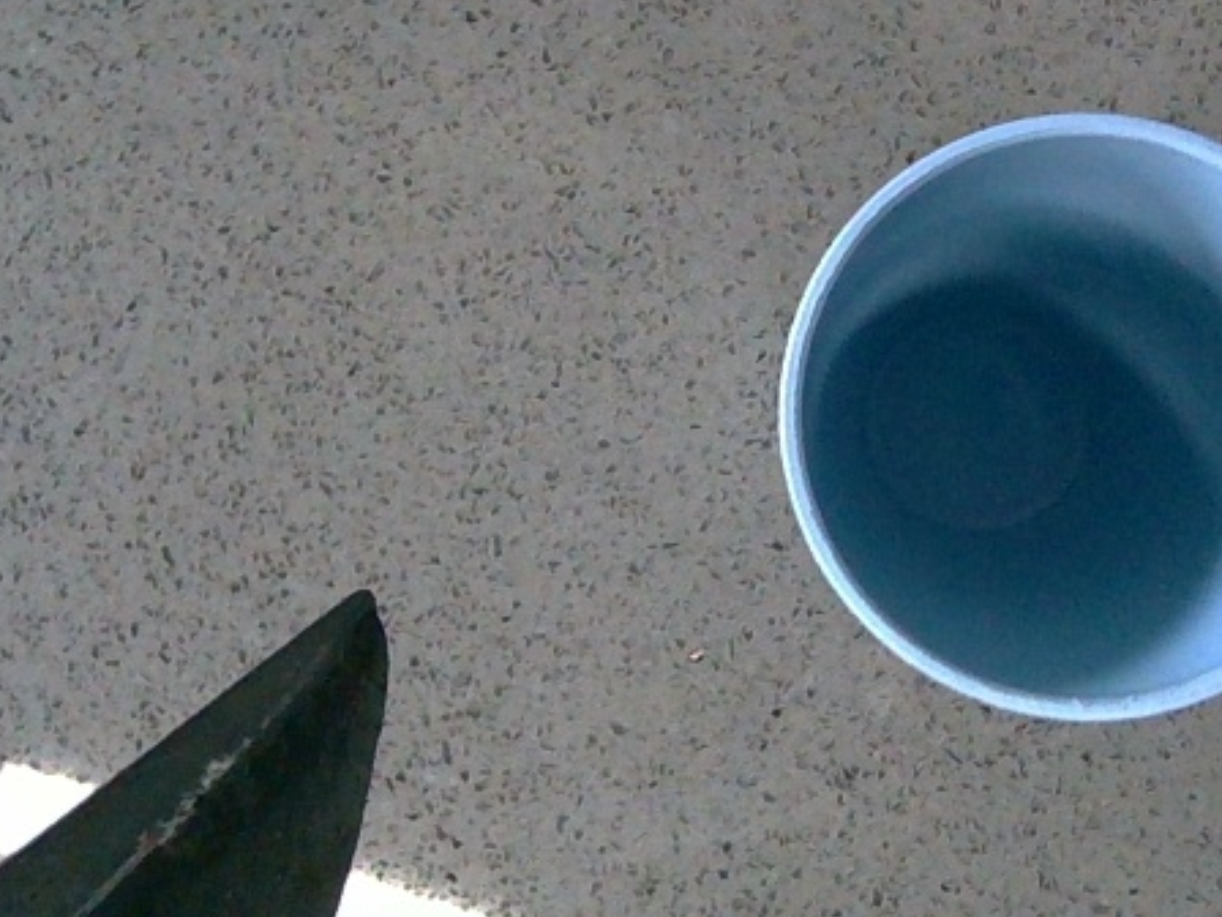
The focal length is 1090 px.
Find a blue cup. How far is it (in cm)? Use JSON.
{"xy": [1089, 399], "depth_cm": 23.5}
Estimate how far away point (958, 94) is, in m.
0.244
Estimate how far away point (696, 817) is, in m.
0.236
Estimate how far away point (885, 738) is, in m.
0.234
